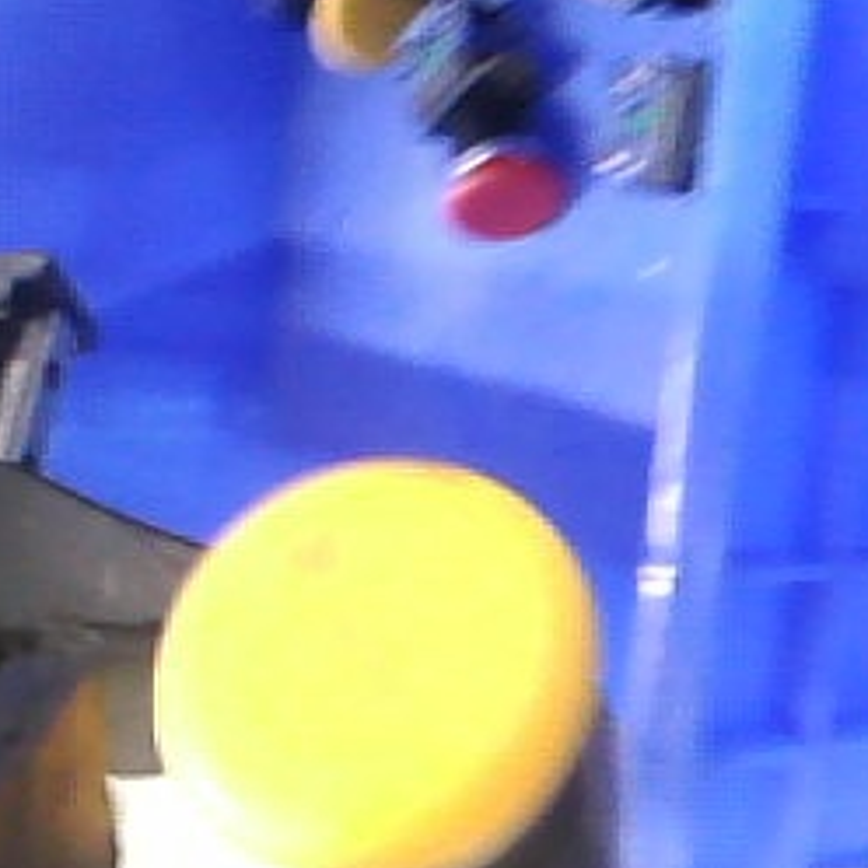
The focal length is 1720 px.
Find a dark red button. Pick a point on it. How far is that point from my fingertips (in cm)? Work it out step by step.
Where the fingertips would meet: pixel (558, 765), depth ≈ 11.7 cm
Dark red button: pixel (505, 190), depth ≈ 50.3 cm
Forward = object depth - fingertip depth = 50.3 - 11.7 = 38.6 cm
Right of the fingertips ≈ -0.6 cm
Down from the fingertips ≈ -6.2 cm
Distance = √(forward² + right² + down²) = √(38.6² + (-0.6)² + (-6.2)²) = 39.1 cm
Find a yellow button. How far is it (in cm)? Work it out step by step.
Position in the image: (372, 691)
Edge pixels: (225, 831), (540, 516)
Apparent span = √((540 - 225)² + (831 - 516)²) = 445 px
Physical span ≈ 3.7 cm
Depth = focal length · physical span / apparent span = 1720 · 3.7 / 445 = 14.3 cm
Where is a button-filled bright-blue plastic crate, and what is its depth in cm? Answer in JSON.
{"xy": [715, 376], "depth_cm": 24.2}
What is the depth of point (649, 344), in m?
0.483
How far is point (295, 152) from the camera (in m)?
0.640
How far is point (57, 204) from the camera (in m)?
0.612
